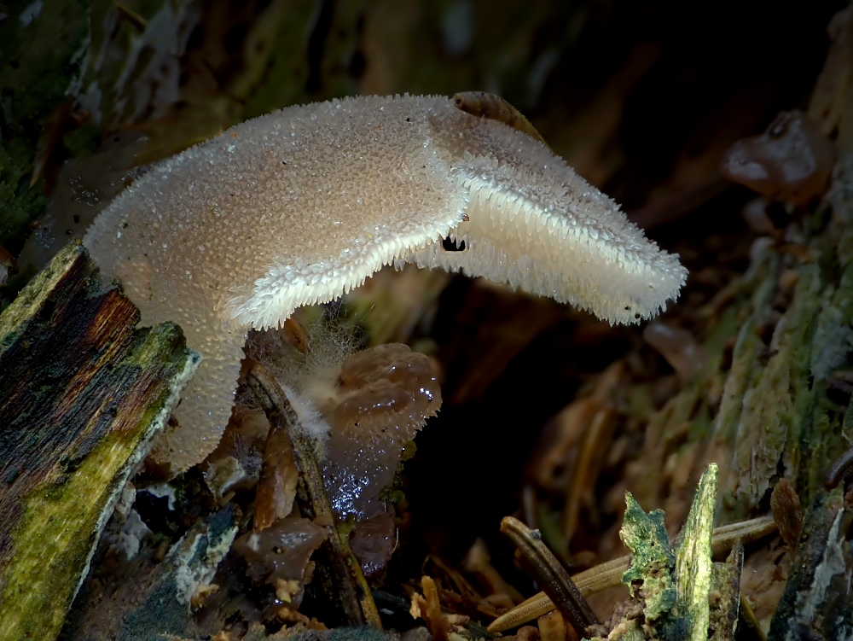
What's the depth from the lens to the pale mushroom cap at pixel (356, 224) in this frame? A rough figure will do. 2 in
